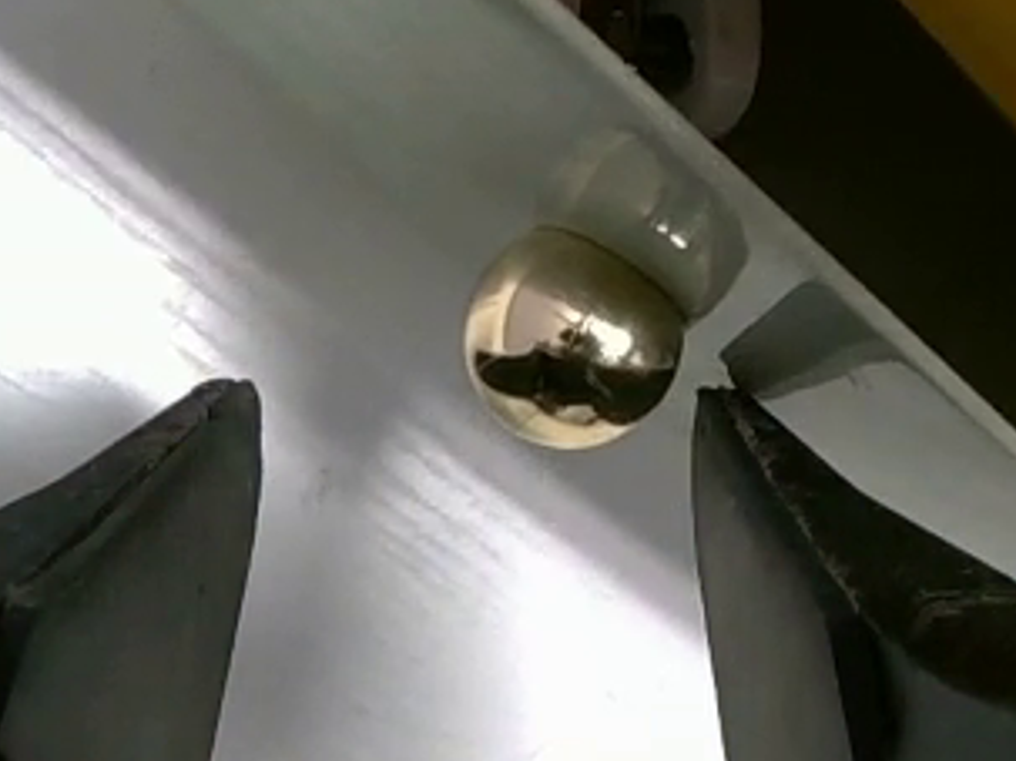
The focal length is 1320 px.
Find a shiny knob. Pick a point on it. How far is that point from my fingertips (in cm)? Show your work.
Where the fingertips would meet: pixel (470, 416), depth ≈ 14.9 cm
Shiny knob: pixel (568, 340), depth ≈ 12.5 cm
Ahead = object depth - fingertip depth = 12.5 - 14.9 = -2.4 cm
Right of the fingertips ≈ 1.0 cm
Down from the fingertips ≈ -1.0 cm
Straight-line distance = sqrt(ahead^2 + right^2 + down^2) = sqrt((-2.4)^2 + 1.0^2 + (-1.0)^2) = 2.8 cm
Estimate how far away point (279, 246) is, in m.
0.185
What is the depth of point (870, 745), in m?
0.074
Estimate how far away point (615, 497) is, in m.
0.207
